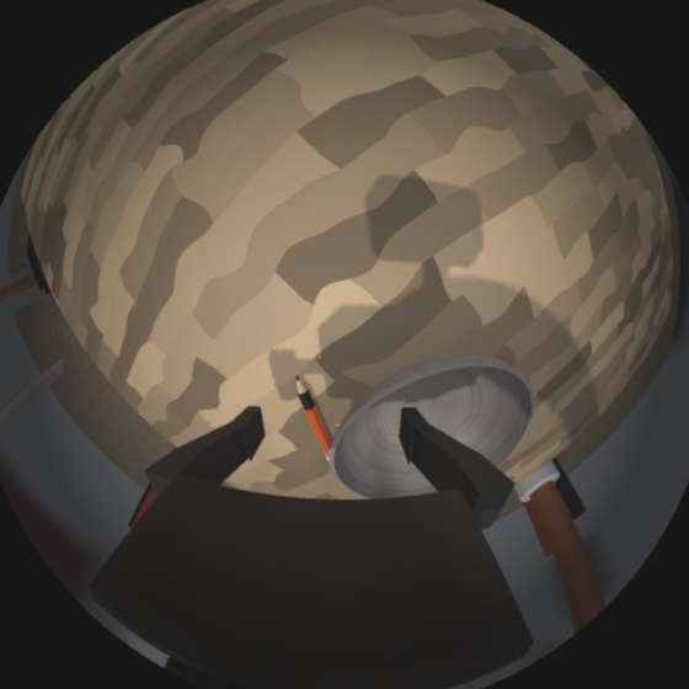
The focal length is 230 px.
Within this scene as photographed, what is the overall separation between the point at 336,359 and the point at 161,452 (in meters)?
2.458

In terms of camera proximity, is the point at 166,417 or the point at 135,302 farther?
the point at 166,417

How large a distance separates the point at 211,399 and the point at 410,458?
0.159 metres

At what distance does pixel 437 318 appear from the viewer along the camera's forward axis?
135mm

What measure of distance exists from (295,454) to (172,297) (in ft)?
0.556

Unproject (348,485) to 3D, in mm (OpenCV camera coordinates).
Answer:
(3, 102, 145)

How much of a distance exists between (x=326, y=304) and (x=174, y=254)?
0.110 meters

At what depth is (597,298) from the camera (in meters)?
0.120

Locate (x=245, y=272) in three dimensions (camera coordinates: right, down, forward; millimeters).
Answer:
(-58, -43, 123)

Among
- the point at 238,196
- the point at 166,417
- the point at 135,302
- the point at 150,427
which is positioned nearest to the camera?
the point at 238,196

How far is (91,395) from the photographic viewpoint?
130.6 centimetres

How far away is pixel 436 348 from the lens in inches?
5.70

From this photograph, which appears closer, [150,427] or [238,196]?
[238,196]

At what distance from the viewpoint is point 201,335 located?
0.141m

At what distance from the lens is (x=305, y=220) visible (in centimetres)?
11.1

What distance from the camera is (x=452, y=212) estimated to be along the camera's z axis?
10.6cm

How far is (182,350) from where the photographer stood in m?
0.147

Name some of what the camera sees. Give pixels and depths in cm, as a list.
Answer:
- bowl (447, 404): 16.2 cm
- pencil (313, 416): 16.0 cm
